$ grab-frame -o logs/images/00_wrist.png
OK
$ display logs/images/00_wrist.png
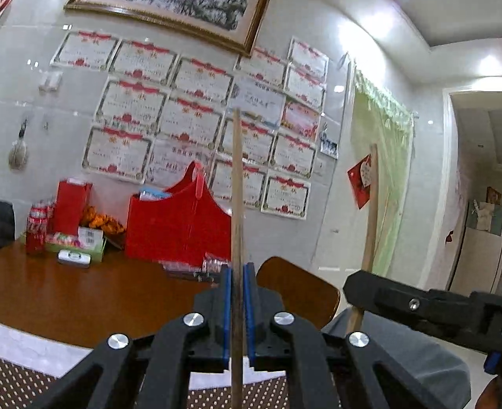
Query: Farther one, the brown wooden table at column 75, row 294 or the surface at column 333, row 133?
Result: The surface at column 333, row 133
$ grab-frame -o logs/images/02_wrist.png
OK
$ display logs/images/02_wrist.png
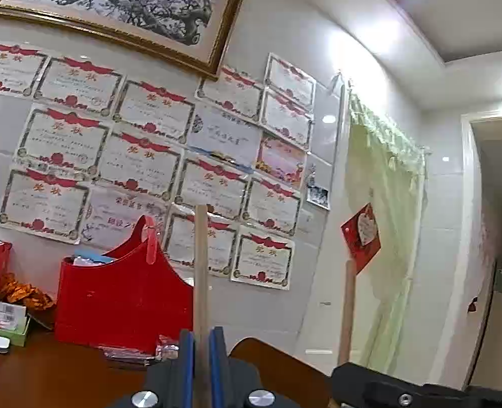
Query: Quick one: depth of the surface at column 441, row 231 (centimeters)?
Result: ~184.0 centimetres
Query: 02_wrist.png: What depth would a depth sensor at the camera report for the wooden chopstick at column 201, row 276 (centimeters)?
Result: ~13.8 centimetres
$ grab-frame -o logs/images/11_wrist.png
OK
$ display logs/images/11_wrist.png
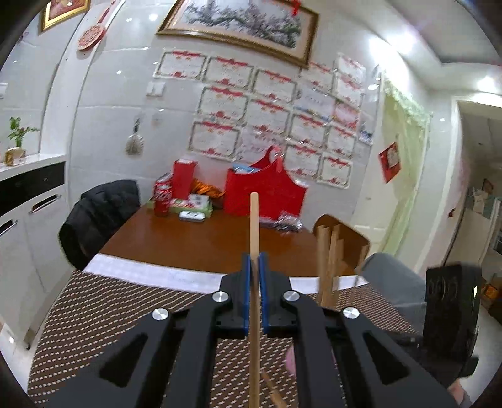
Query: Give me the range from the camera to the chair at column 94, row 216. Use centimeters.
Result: ~47.3 centimetres
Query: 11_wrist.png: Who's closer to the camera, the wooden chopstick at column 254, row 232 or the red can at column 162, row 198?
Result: The wooden chopstick
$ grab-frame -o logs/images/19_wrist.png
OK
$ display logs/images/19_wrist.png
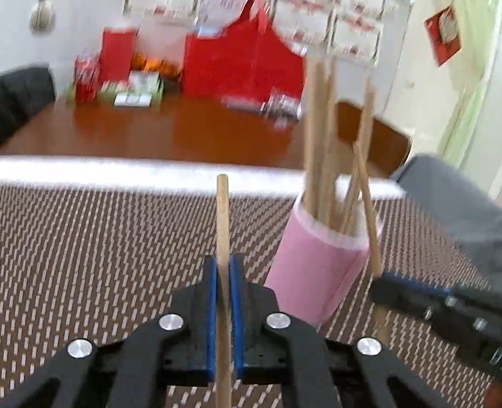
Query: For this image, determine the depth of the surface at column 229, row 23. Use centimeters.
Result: ~92.9 centimetres
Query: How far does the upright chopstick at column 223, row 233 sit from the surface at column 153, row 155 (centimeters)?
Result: ~39.3 centimetres
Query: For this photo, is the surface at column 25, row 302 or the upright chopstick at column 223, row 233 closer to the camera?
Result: The upright chopstick at column 223, row 233
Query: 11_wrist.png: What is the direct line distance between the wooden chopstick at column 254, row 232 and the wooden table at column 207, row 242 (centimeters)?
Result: ~50.6 centimetres
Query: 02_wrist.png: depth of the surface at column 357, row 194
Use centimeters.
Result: ~163.2 centimetres
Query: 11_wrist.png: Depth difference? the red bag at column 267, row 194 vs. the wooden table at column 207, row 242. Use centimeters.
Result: ~32.6 centimetres
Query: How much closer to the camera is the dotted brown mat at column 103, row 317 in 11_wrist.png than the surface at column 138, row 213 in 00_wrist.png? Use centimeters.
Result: 50.5 centimetres
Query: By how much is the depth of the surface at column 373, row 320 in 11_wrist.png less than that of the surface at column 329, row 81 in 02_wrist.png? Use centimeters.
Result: 113.8 centimetres
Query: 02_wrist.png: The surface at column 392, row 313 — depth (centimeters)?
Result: ~180.1 centimetres
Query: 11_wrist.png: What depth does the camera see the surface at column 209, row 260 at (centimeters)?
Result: ~51.3 centimetres
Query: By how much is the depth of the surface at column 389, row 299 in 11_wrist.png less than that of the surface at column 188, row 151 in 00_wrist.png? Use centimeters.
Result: 45.9 centimetres
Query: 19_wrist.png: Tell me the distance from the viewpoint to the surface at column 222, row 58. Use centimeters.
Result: ~82.1 centimetres
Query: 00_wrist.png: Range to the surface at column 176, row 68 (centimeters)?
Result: ~88.5 centimetres
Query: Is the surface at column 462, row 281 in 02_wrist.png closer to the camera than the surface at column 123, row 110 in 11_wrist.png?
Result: Nope
